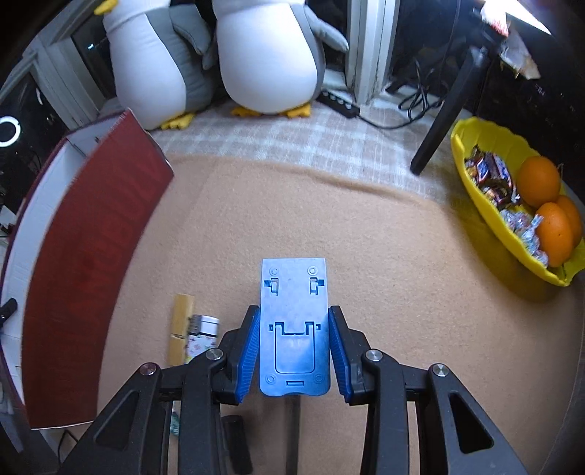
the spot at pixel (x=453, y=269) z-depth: 6 in
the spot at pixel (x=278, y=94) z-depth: 8 in
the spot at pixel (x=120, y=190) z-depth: 6 in
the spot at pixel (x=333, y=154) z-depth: 8 in
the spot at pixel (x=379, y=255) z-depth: 7 in
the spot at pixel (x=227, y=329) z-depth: 6 in
